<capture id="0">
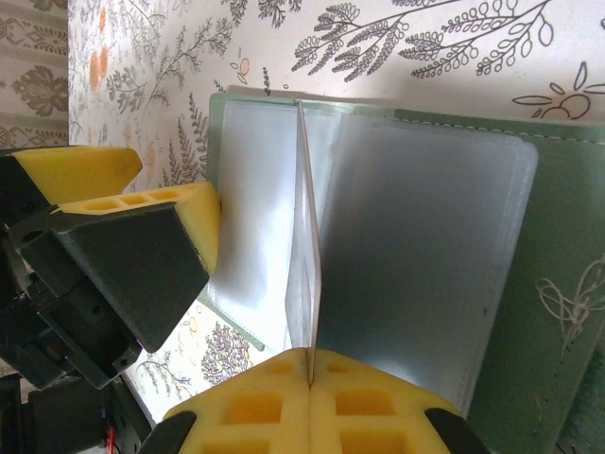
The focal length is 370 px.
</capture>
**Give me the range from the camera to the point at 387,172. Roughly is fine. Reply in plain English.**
0.10 m.

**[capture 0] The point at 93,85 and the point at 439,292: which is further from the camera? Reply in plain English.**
Farther: the point at 93,85

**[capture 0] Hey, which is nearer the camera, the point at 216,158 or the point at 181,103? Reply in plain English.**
It looks like the point at 216,158 is nearer.

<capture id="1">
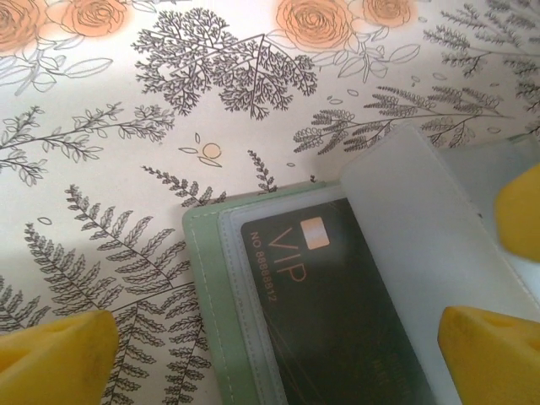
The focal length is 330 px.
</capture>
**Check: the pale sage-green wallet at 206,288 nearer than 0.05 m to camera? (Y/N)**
N

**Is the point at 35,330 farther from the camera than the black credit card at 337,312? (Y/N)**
N

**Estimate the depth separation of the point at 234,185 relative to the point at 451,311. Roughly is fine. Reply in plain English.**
0.05 m.

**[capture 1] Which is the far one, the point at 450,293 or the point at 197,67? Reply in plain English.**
My answer is the point at 197,67.

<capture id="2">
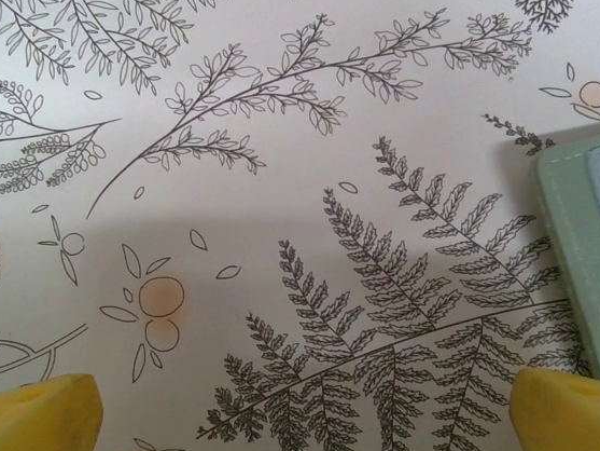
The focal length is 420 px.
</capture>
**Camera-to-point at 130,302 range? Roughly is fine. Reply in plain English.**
Maybe 0.11 m.

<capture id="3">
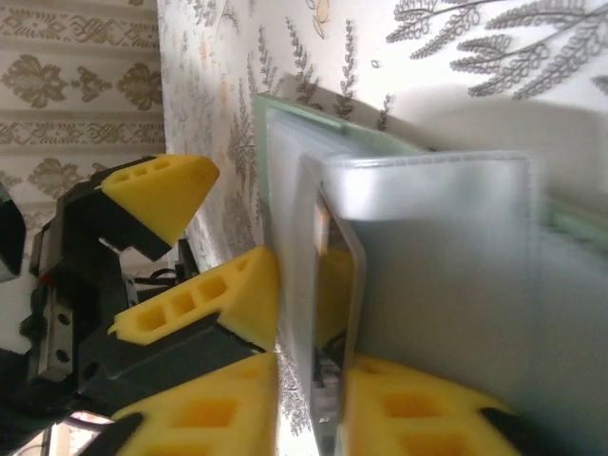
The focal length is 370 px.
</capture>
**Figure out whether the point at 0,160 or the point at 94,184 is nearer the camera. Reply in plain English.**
The point at 94,184, by the look of it.

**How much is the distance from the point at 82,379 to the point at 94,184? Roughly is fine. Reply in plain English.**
I get 0.13 m.

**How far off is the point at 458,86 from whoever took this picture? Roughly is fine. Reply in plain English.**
The point at 458,86 sits about 0.07 m away.

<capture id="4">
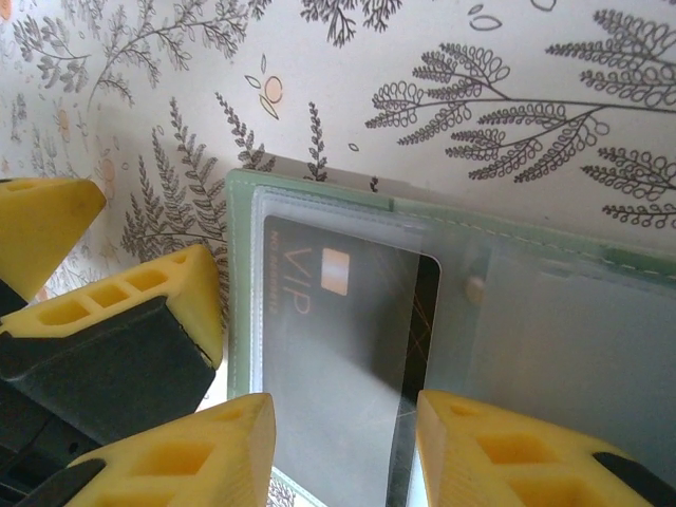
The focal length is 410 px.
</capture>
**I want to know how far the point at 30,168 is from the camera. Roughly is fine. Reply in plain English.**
Depth: 0.28 m.

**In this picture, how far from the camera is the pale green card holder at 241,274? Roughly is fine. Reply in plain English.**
0.14 m.

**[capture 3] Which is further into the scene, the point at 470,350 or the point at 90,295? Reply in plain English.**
That would be the point at 90,295.

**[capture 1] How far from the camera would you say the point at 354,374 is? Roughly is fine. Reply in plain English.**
About 0.11 m.

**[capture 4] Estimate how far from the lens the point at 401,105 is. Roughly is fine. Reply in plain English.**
Maybe 0.09 m.

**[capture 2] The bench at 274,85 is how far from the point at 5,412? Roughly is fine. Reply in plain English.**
0.10 m or so.

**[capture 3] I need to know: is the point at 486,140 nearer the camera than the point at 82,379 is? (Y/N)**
Y

